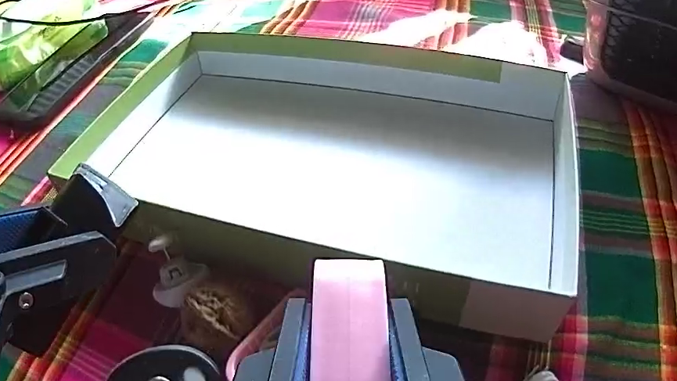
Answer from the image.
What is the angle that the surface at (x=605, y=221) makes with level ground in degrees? 0
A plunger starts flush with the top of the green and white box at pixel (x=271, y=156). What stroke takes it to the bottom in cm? 3.5
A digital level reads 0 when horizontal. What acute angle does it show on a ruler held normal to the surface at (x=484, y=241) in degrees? 88
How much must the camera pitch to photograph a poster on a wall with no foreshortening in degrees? 45
